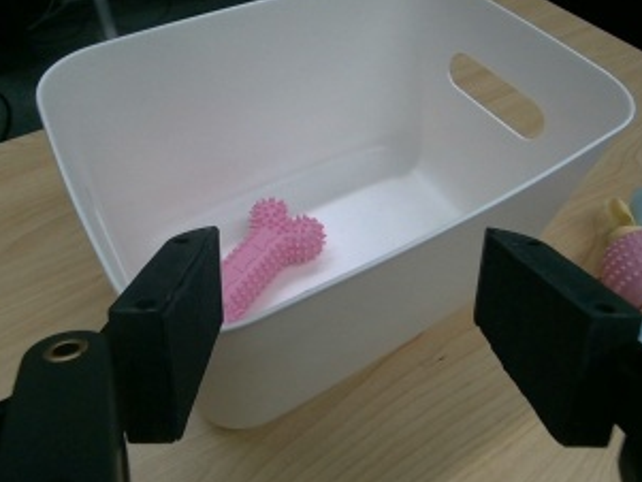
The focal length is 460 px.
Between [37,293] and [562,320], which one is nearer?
[562,320]

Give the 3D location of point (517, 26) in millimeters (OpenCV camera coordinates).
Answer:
(114, -125, 271)

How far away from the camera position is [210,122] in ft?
0.991

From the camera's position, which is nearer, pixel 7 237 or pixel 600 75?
pixel 600 75

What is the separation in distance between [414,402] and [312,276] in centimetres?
10.5

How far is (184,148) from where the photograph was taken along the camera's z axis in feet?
0.995

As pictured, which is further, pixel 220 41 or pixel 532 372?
pixel 220 41

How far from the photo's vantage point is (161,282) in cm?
7.6

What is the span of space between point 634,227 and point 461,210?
118 mm

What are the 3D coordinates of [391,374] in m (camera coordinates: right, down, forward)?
(0.044, 0.084, 0.293)

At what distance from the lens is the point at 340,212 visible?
0.362 m

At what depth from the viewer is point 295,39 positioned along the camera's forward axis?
11.65 inches

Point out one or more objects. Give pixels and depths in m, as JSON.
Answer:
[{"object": "bone toy", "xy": [271, 254], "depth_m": 0.303}, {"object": "bin", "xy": [365, 299], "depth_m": 0.185}]

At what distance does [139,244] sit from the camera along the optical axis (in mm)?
313

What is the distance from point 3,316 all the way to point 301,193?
22.4 cm

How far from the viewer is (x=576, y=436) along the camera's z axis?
74mm

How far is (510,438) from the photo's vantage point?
27.5 centimetres

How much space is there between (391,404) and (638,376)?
8.99 inches
